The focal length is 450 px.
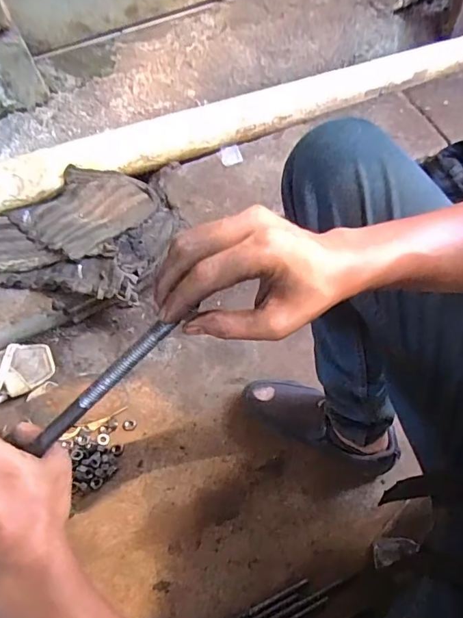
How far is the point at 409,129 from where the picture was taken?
1.00m

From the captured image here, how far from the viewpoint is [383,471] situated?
2.293 feet

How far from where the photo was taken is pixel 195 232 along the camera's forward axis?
277 millimetres

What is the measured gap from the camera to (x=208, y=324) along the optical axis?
297mm

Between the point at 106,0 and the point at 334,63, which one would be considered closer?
the point at 106,0

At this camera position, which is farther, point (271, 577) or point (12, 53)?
point (12, 53)

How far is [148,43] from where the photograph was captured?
41.48 inches

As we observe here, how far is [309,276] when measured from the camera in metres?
0.29

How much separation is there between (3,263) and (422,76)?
3.239 ft

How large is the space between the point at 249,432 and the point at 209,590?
0.25 m

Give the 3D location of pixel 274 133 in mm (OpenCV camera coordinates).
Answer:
(97, -360, 1006)

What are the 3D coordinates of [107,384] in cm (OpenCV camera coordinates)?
(-8.3, 5.4, 30.8)

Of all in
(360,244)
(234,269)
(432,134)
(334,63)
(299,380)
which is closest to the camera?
(234,269)

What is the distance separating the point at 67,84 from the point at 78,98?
0.03 m

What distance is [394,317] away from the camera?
438 millimetres

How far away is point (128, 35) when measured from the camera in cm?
104.6

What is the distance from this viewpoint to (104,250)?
84.5 cm

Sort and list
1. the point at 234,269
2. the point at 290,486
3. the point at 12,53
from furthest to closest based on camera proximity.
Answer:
the point at 12,53 → the point at 290,486 → the point at 234,269

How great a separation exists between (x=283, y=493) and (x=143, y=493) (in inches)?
8.98

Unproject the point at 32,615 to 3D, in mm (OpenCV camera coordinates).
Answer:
(-115, 180, 251)

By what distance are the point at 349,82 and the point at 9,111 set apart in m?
0.70

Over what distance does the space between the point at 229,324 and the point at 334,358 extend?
324 mm

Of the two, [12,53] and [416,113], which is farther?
[416,113]
